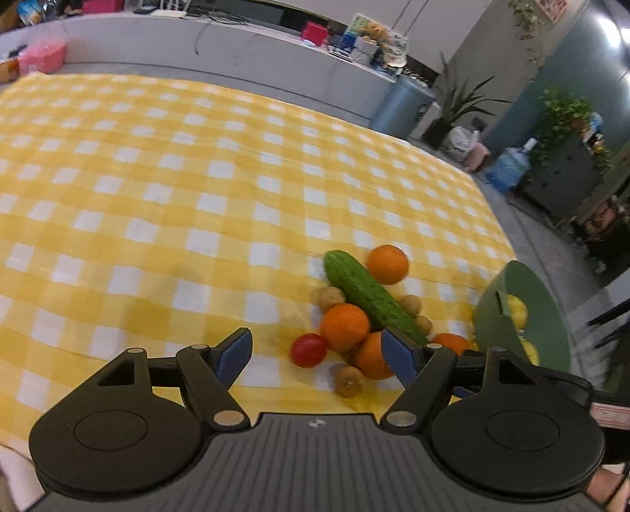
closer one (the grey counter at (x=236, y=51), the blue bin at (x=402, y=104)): grey counter
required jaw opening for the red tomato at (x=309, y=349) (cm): 2.8
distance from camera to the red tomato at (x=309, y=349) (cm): 22.4
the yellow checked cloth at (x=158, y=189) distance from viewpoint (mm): 271
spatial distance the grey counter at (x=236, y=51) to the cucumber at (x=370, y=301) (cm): 155.8
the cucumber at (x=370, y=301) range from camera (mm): 262
